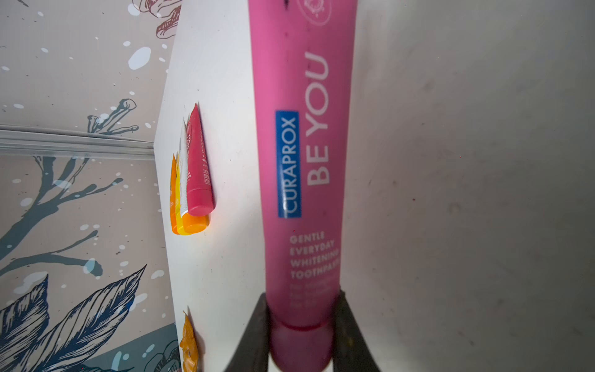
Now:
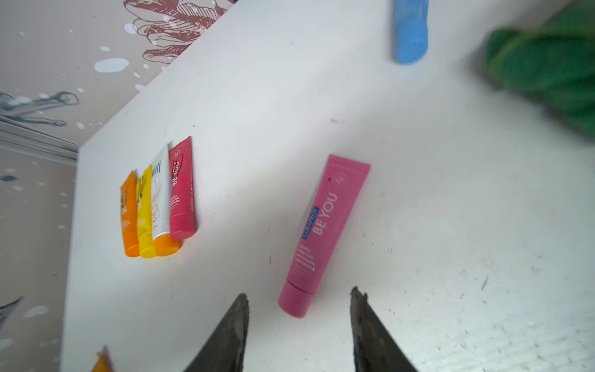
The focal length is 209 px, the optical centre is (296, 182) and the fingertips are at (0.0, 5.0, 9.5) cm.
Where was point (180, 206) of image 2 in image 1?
[192, 182]
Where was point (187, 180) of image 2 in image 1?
[198, 151]
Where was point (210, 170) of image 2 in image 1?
[215, 134]
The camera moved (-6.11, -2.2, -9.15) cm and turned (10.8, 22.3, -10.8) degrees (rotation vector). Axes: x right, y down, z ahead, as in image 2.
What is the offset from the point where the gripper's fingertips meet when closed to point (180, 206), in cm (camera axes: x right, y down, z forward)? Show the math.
Match in image 1: (192, 182)
Lens distortion: small
With the camera's turn undone = (192, 182) rotated by (-10.8, -22.3, 10.8) degrees = (54, 193)
Disparity in x = 54 - 180 = -126 px
Pixels from centre = 54 - 296 = -242 px
Depth = (focal length · move right - pixels from centre · move ahead) / disparity = (209 · (-6.11) - (-242) · (-9.15)) / (-126) = (-1276.99 - 2214.3) / (-126) = -3491.29 / (-126) = 27.7 cm
Right of the camera ≈ -15.4 cm
Down from the camera ≈ 3.0 cm
Offset = (right, down, depth) - fingertips = (-15.4, 3.0, 27.7) - (0.0, 5.0, 9.5) = (-15.4, -2.0, 18.2) cm
Between the fingers? no
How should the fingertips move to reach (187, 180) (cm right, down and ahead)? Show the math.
Match in image 1: (198, 151)
Lens distortion: small
With the camera's turn undone = (198, 151) rotated by (-10.8, -22.3, 10.8) degrees = (81, 155)
Disparity in x = 81 - 187 = -106 px
Pixels from centre = 81 - 296 = -215 px
Depth = (focal length · move right - pixels from centre · move ahead) / disparity = (209 · (-6.11) - (-215) · (-9.15)) / (-106) = (-1276.99 - 1967.25) / (-106) = -3244.24 / (-106) = 30.6 cm
Right of the camera = (x - centre x) · depth / focal length = (187 - 296) · 30.6 / 209 = -16.0 cm
Down from the camera = (y - centre y) · depth / focal length = (180 - 182) · 30.6 / 209 = -0.3 cm
Offset = (right, down, depth) - fingertips = (-16.0, -0.3, 30.6) - (0.0, 5.0, 9.5) = (-16.0, -5.3, 21.1) cm
Between the fingers? no
